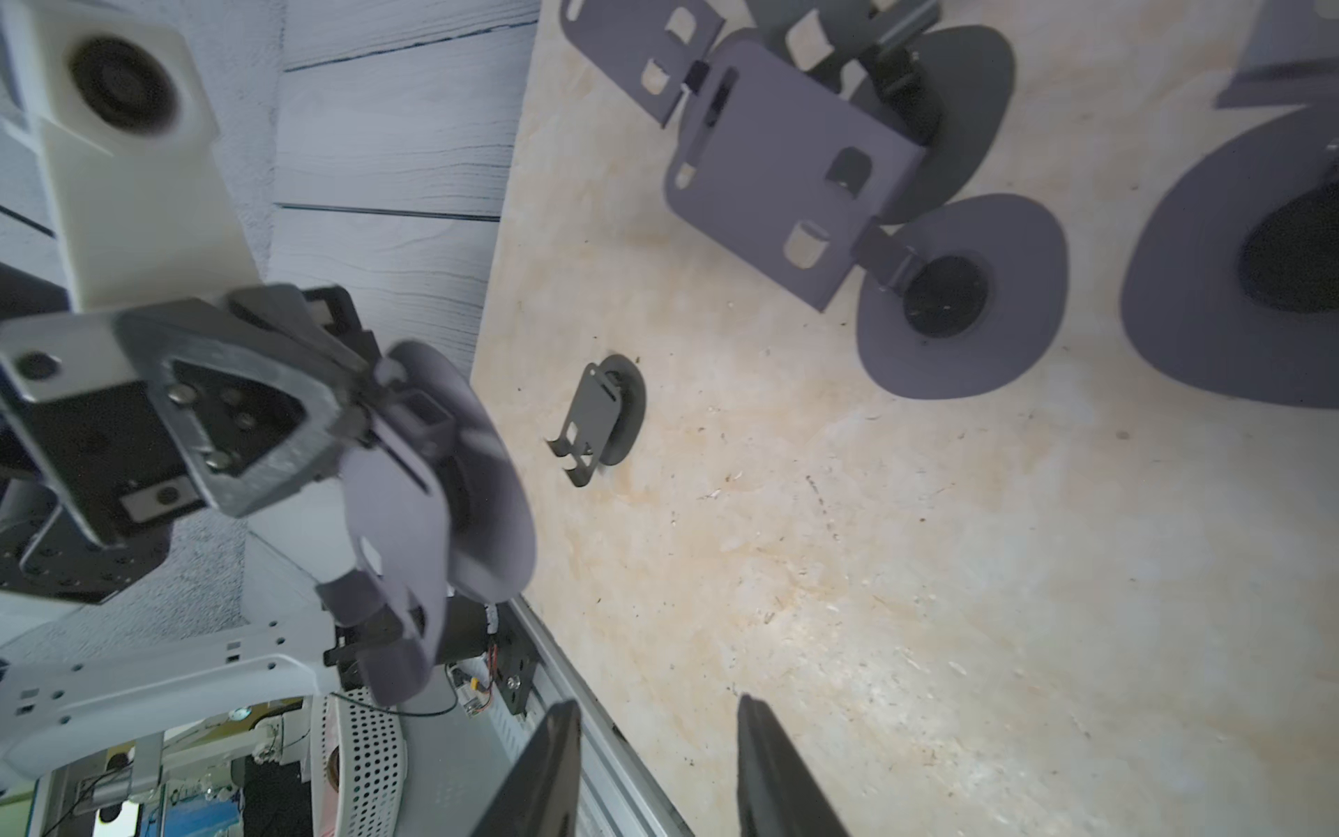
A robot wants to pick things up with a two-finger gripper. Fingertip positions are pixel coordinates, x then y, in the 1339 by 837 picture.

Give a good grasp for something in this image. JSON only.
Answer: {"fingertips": [[730, 273], [835, 73]]}

